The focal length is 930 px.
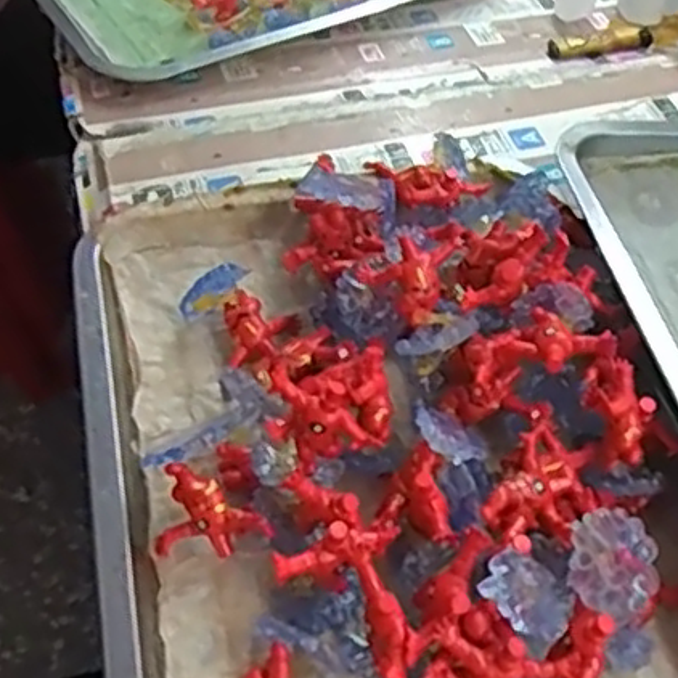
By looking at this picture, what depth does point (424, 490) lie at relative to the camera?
361 mm

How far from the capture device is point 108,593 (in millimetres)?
364

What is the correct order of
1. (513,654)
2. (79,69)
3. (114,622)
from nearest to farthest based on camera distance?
(513,654) → (114,622) → (79,69)

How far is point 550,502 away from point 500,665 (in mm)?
72

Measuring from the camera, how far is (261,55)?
0.656 meters

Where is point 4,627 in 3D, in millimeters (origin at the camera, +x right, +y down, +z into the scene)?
(-369, 315, 1119)

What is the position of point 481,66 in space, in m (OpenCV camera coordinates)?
(0.104, -0.199, 0.659)

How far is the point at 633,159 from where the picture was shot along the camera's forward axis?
50.1 centimetres

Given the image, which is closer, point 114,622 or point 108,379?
point 114,622

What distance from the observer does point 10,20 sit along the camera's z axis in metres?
0.927

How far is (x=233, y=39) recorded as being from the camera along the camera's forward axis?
0.657 meters

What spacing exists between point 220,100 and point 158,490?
0.321 meters

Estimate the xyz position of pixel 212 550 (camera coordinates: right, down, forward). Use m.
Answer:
(-0.050, 0.084, 0.395)

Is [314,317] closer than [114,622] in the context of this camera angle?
No

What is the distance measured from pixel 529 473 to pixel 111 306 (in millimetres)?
216

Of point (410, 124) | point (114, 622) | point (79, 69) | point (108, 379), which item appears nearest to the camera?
point (114, 622)

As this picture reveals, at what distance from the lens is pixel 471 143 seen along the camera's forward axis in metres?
0.562

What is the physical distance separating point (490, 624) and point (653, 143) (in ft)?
0.962

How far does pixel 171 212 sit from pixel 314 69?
219mm

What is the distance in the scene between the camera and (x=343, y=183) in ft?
1.443

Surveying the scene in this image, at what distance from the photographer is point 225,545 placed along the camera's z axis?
39.0 centimetres

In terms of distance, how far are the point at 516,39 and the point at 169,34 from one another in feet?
0.854
